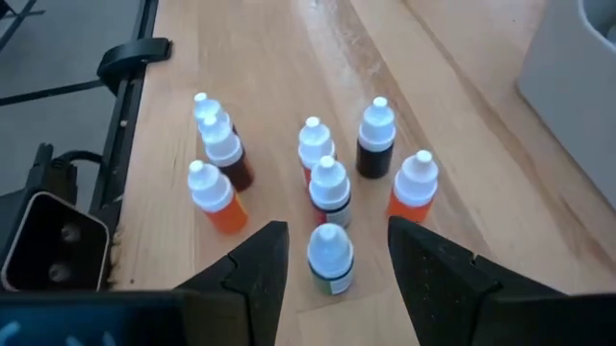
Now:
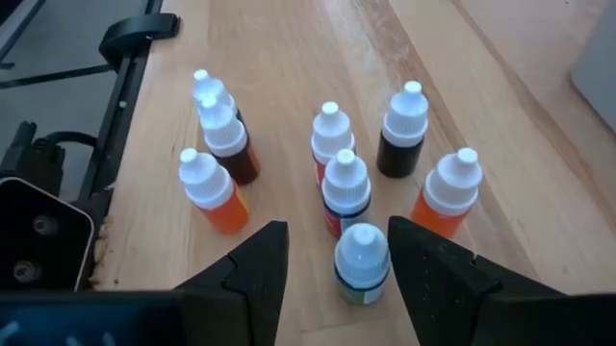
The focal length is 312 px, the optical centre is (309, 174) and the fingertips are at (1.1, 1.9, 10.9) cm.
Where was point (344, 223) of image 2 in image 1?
[330, 217]
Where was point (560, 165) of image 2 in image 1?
[509, 160]
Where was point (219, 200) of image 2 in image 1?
[222, 204]
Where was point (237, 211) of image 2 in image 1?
[237, 214]
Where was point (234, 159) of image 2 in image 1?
[232, 167]
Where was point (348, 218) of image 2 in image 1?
[333, 213]
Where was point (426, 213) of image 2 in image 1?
[398, 206]
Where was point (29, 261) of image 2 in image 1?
[60, 265]
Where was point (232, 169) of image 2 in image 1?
[231, 177]
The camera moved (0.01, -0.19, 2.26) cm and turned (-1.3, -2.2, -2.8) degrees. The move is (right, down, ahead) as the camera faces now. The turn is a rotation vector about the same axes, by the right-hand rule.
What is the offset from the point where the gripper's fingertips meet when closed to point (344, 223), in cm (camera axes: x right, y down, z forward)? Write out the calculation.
Same point in image 1: (330, 217)
Lens distortion: small
Corrected for the turn = (330, 217) rotated by (1.3, 2.2, 2.8) degrees = (340, 211)
Parallax in y = 211 − 223 = -12 px
Pixels from centre = 211 − 174 = 37 px
Depth = (focal length × move down − pixels from centre × move ahead) / parallax = (312 × (-0.19) − 37 × 2.26) / (-12) = (-59.28 − 83.62) / (-12) = -142.9 / (-12) = 11.9 cm
Right of the camera = (x − centre x) × depth / focal length = (344 − 309) × 11.9 / 312 = 1.3 cm
Down from the camera = (y − centre y) × depth / focal length = (223 − 174) × 11.9 / 312 = 1.9 cm
From the fingertips = (right, down, depth) − fingertips = (1.3, 1.9, 11.9) − (1.1, 1.9, 10.9) = (0.2, 0.0, 1.0) cm
Would the fingertips close on that exact spot? maybe
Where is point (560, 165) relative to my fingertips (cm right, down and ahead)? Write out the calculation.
Same point in image 1: (509, 160)
Lens distortion: small
Corrected for the turn = (509, 160) rotated by (1.3, 2.2, 2.8) degrees = (527, 163)
Parallax in x = 527 − 560 = -33 px
Pixels from centre = 527 − 309 = 218 px
Depth = (focal length × move right − pixels from centre × move ahead) / parallax = (312 × 0.01 − 218 × 2.26) / (-33) = (3.12 − 492.68) / (-33) = -489.56 / (-33) = 14.8 cm
Right of the camera ≈ 12.1 cm
Down from the camera ≈ -0.4 cm
From the fingertips = (right, down, depth) − fingertips = (12.1, -0.4, 14.8) − (1.1, 1.9, 10.9) = (11.0, -2.3, 3.9) cm
Would the fingertips close on that exact spot? no
